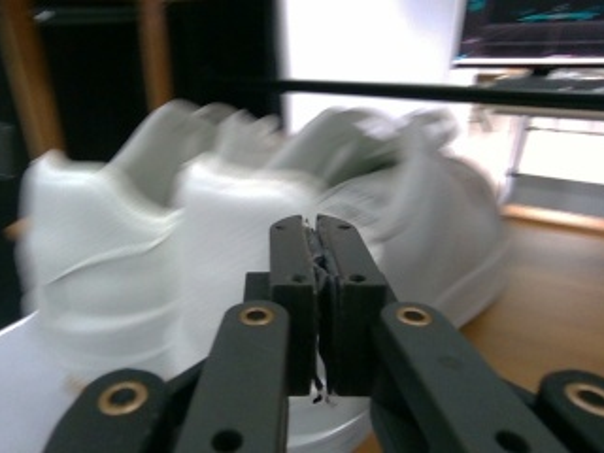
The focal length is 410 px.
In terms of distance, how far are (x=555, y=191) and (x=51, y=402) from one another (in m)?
1.77

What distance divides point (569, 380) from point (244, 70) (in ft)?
5.50

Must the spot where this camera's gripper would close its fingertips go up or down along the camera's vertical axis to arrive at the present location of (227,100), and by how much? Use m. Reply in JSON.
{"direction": "up", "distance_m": 0.514}

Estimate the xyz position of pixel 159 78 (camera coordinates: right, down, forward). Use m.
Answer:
(-0.149, -0.155, 0.419)

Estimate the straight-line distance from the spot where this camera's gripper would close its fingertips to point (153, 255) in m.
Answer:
0.09

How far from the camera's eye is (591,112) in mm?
1019

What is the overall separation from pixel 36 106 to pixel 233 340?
1.131 ft

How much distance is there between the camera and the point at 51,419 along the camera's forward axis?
37.9 cm

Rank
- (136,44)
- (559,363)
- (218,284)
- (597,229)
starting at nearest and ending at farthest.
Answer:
(218,284) → (559,363) → (597,229) → (136,44)

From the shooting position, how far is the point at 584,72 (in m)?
1.43

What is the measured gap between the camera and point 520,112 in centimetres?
110.1

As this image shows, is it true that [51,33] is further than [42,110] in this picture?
Yes

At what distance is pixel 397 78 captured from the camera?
1.60m

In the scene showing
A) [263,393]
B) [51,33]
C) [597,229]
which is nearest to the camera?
[263,393]

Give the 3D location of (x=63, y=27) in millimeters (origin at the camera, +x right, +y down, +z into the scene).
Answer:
(-679, -566, 1114)

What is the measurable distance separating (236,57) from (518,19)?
3.258 feet

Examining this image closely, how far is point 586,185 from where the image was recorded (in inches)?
62.26

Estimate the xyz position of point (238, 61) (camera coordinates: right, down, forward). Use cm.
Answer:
(-24.7, -63.9, 157.1)

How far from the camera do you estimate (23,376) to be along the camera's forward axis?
426mm

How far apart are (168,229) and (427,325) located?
13.3cm

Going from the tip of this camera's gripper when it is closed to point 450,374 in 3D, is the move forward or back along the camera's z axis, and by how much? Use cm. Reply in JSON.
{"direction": "back", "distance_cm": 5.5}

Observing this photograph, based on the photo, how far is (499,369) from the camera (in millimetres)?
195

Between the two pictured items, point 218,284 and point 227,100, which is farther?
point 227,100

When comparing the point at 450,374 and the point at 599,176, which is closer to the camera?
the point at 450,374

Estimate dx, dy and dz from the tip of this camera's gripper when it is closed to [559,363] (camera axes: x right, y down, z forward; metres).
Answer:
(0.119, 0.058, 0.087)

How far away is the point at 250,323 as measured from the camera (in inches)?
2.69

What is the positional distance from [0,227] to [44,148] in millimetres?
1039
